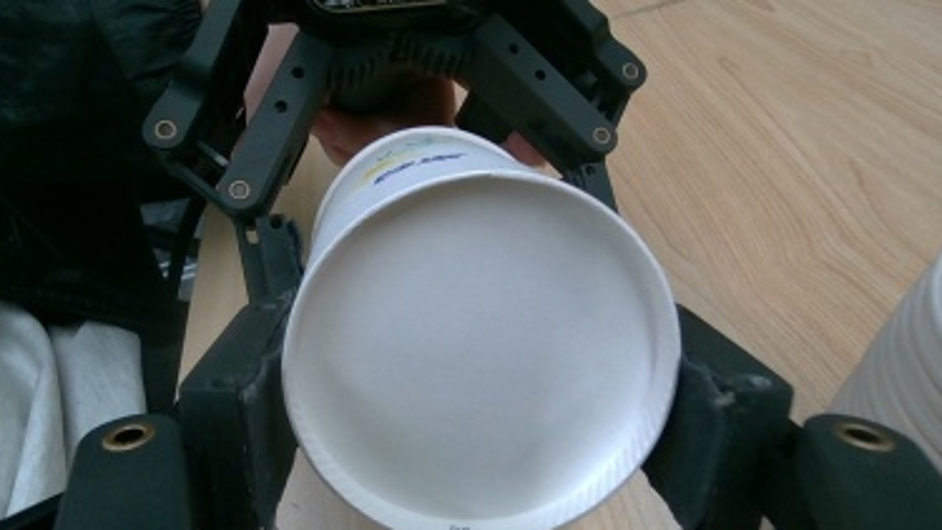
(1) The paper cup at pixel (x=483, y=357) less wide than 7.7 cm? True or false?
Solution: true
